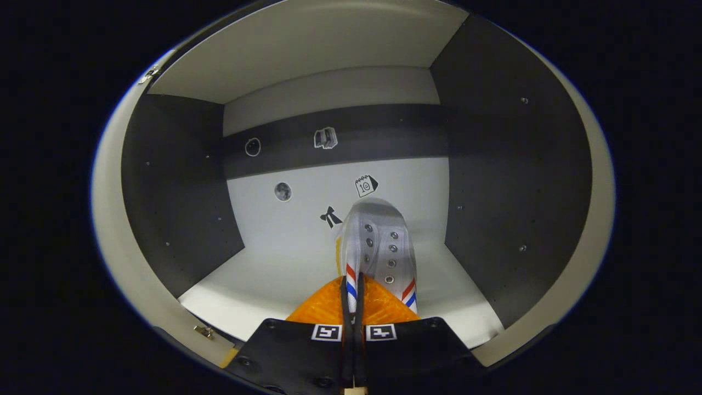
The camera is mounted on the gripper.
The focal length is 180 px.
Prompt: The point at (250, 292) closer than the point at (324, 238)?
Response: yes

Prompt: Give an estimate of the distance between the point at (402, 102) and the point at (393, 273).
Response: 32.2 centimetres

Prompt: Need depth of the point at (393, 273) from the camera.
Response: 14.2 centimetres

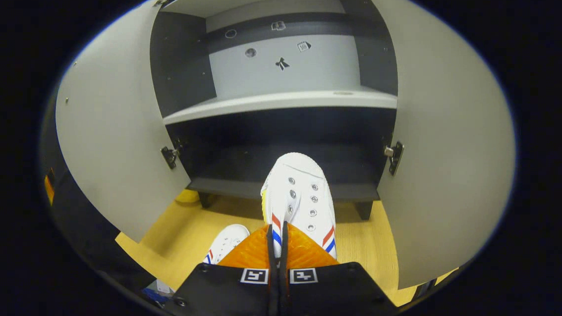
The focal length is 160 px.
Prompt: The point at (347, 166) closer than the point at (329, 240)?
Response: no

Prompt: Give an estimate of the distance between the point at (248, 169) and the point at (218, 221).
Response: 19.3 centimetres

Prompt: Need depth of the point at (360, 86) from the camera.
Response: 40.1 centimetres

